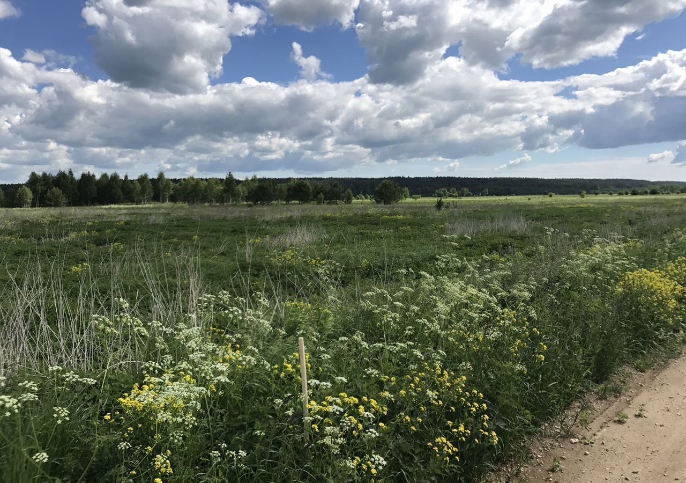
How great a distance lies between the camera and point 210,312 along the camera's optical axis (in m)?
5.78

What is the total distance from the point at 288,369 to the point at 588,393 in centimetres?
386

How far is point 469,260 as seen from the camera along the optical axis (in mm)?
12945

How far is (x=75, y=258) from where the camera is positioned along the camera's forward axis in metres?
13.3

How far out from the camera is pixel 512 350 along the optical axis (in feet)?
15.5

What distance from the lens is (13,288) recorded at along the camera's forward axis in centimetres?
725

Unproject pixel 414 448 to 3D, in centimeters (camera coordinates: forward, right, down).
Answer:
(344, 60, 174)

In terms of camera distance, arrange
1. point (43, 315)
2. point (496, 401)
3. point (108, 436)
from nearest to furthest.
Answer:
point (108, 436)
point (496, 401)
point (43, 315)

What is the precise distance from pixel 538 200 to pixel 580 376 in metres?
81.7

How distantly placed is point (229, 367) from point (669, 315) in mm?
7123

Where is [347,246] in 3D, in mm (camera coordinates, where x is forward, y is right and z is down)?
(15438, 172, 172)

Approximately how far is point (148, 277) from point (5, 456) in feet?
20.4

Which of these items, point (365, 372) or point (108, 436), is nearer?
point (108, 436)

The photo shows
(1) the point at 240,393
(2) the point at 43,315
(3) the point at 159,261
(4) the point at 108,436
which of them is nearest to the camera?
(4) the point at 108,436

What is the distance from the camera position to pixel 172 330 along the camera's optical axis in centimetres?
430

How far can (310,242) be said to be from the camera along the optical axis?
50.9 ft

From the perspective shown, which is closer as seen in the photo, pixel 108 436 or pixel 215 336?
pixel 108 436

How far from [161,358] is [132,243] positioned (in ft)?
35.4

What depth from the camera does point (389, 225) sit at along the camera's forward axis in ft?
82.1

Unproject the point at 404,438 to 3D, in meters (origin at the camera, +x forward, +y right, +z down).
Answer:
(3.52, 0.53, 1.69)

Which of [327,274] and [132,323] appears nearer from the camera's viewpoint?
[132,323]

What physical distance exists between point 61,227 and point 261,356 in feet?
74.1

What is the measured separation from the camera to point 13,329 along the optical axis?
5.16 metres
